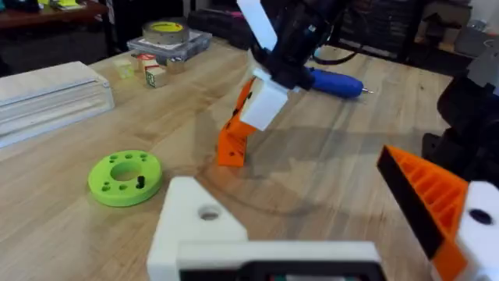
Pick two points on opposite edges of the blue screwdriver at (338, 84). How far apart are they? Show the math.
Real size ≈ 4.6 cm
Endpoints: (336, 95), (342, 74)
Apparent size = √((342 − 336)² + (95 − 74)²) = 22 px
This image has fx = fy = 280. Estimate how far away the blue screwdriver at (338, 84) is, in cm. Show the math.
Depth = focal length × real size / apparent size = 280 × 4.6 / 22 = 58.5 cm
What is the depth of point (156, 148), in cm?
43.6
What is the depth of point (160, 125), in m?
0.486
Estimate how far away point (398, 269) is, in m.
0.315
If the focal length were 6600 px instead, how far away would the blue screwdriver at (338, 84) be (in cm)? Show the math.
Depth = focal length × real size / apparent size = 6600 × 4.6 / 22 = 1380.0 cm
